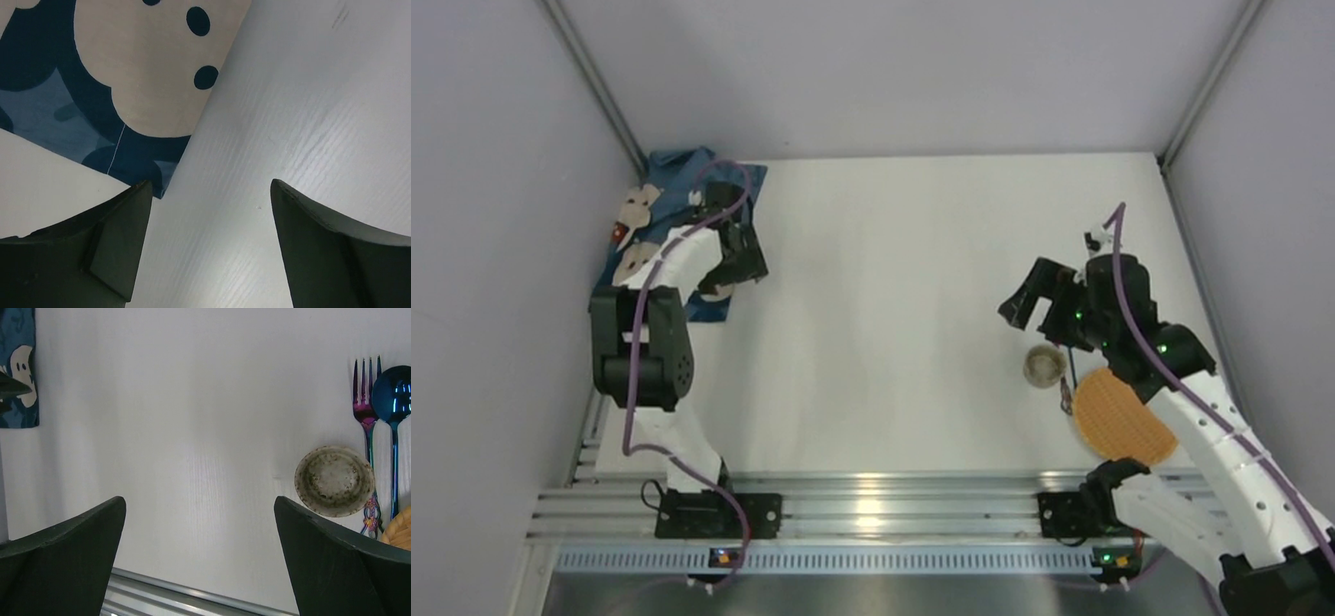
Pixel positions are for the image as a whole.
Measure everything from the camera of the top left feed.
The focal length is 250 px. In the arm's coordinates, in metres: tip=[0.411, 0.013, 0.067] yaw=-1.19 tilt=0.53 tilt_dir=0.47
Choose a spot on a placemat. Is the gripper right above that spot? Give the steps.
Placemat: at (128, 83)
Spot straight below the gripper: (213, 160)
Offset right in the image ≈ -0.059 m
Offset up in the image ≈ 0.057 m
Image right, in the arm's axes = (cos(yaw), sin(yaw)) = (cos(-1.19), sin(-1.19)) = (0.372, -0.928)
Image up, in the arm's axes = (-sin(yaw), cos(yaw)) = (0.928, 0.372)
Move = offset right × image right + offset up × image up = -0.059 × (0.372, -0.928) + 0.057 × (0.928, 0.372) = (0.031, 0.076) m
New position = tip + move = (0.411, 0.013) + (0.031, 0.076) = (0.442, 0.089) m
Distance to move = √(0.031² + 0.076²) = 0.082 m
Lined up (within 0.02 m)? 0.082 ≥ 0.02, so no
